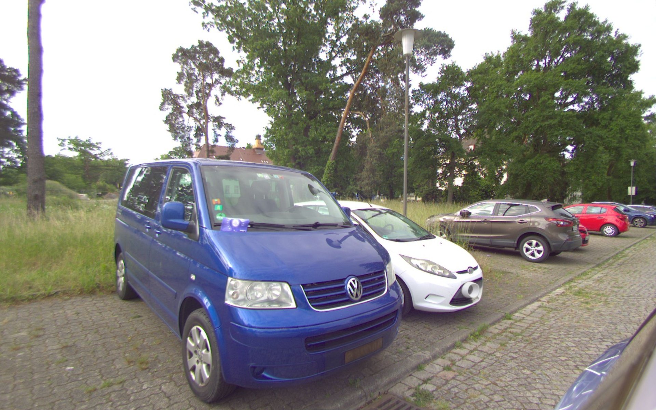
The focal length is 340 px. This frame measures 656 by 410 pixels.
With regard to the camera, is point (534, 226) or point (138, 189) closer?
point (138, 189)

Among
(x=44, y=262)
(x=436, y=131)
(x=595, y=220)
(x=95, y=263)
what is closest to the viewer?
(x=95, y=263)

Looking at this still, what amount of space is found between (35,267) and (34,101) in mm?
8985

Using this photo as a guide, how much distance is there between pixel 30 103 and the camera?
11.5m

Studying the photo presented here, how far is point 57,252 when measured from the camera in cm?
640

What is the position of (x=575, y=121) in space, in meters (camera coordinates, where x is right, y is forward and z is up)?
(29.08, 39.20, 8.87)

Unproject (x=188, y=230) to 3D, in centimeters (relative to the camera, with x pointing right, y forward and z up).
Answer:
(-112, 283, -24)

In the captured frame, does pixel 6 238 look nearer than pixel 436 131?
Yes

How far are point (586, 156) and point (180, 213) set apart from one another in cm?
4930

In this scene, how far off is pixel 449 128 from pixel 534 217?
97.1 ft

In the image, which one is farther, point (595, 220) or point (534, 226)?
point (595, 220)

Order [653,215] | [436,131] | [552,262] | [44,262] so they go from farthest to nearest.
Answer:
1. [436,131]
2. [653,215]
3. [552,262]
4. [44,262]

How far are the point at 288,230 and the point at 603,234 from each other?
1842 cm

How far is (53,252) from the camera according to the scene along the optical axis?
6.39 m

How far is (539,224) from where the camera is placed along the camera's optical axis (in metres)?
8.76

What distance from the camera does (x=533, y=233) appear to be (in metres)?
9.11

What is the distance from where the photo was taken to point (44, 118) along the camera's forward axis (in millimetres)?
11904

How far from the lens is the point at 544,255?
868 cm

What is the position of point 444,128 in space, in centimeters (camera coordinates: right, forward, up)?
(1584, 4435, 908)

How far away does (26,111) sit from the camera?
453 inches

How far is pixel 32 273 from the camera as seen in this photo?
5.23 m

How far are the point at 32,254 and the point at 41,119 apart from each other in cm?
806

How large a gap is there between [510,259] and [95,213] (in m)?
9.90
